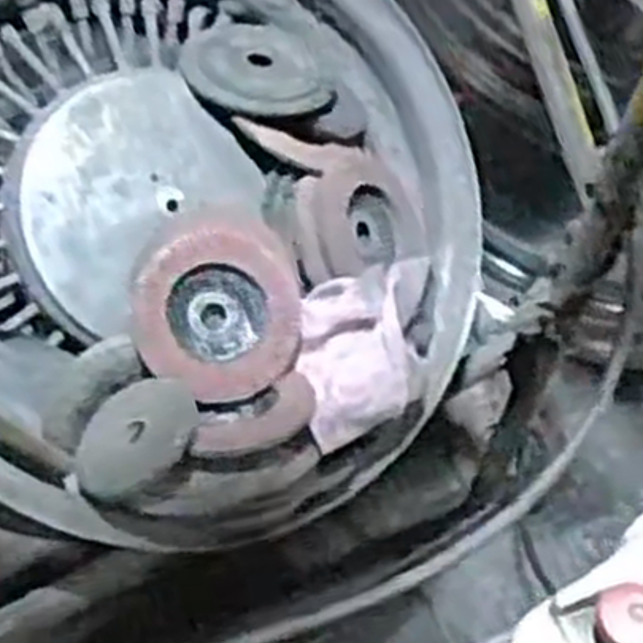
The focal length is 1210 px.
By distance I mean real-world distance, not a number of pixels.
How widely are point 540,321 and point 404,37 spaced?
0.197m

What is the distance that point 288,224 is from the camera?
2.295ft

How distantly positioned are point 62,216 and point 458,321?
0.802ft

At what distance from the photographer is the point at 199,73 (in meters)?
0.709

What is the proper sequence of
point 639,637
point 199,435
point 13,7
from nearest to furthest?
1. point 639,637
2. point 199,435
3. point 13,7

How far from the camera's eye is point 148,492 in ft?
2.035

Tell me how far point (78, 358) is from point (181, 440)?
76mm

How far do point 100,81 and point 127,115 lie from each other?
0.025 metres

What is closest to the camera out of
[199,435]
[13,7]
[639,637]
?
[639,637]

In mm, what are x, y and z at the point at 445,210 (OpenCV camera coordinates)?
(76, -69, 748)

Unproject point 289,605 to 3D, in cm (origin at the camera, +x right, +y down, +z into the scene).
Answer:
(-2.3, 20.6, 88.6)

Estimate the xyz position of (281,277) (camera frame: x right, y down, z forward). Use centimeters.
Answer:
(-2.2, -2.5, 68.2)

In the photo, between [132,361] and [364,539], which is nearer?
[132,361]

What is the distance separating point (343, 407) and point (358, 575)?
0.870ft

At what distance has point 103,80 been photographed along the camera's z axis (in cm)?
69.0

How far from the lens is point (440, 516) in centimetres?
93.0

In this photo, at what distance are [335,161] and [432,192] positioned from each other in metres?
0.074

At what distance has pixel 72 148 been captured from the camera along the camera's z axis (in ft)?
2.201

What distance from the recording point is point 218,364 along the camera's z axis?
675 millimetres

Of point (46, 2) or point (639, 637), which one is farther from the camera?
point (46, 2)

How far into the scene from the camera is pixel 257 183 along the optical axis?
27.73 inches

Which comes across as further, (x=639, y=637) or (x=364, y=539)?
(x=364, y=539)

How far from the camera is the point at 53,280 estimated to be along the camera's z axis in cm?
67.2
